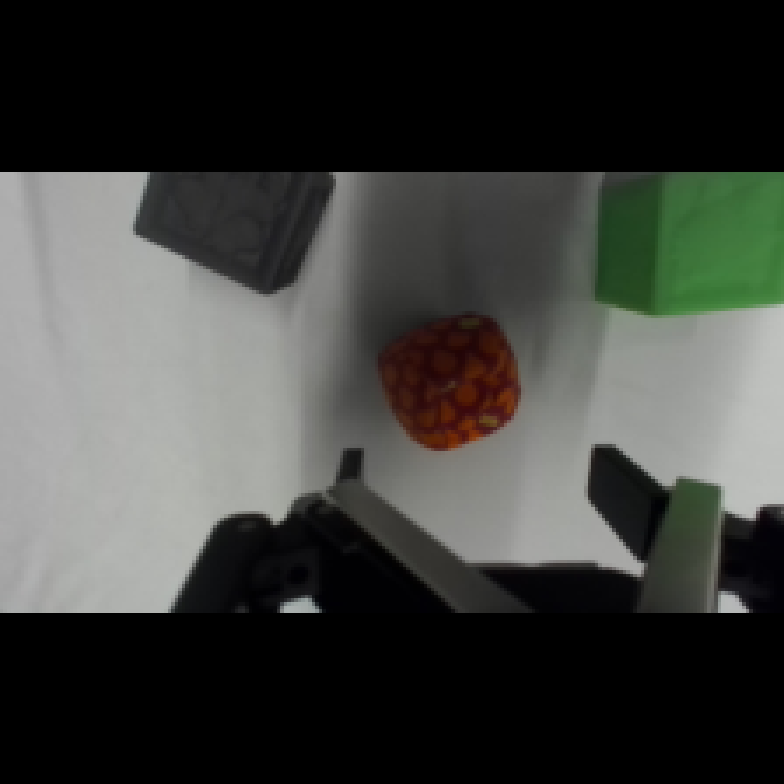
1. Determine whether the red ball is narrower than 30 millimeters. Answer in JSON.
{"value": false}
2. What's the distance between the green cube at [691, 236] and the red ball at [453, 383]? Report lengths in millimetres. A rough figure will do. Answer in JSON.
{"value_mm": 112}
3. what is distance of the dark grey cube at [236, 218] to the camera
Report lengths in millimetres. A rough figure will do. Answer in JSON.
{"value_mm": 162}
